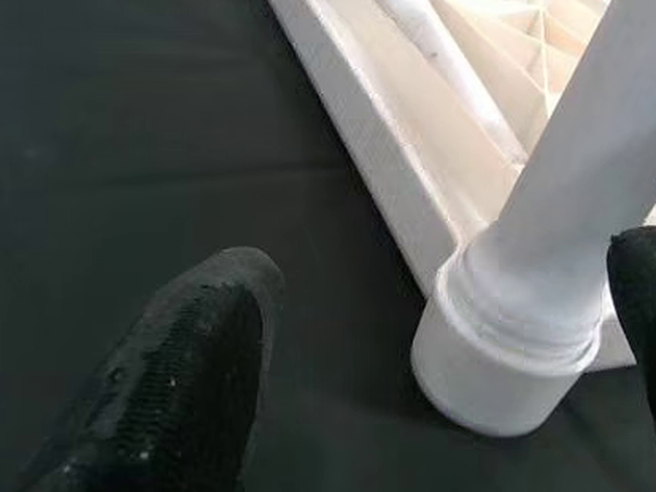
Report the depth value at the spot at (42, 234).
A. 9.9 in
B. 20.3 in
A
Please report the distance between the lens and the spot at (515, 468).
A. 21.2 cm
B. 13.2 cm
A
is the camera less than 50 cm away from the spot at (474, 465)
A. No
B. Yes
B
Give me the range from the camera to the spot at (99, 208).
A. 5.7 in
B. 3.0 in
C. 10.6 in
C
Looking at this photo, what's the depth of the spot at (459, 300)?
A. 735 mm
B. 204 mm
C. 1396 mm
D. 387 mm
B
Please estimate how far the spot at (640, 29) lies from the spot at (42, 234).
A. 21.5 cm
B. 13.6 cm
A
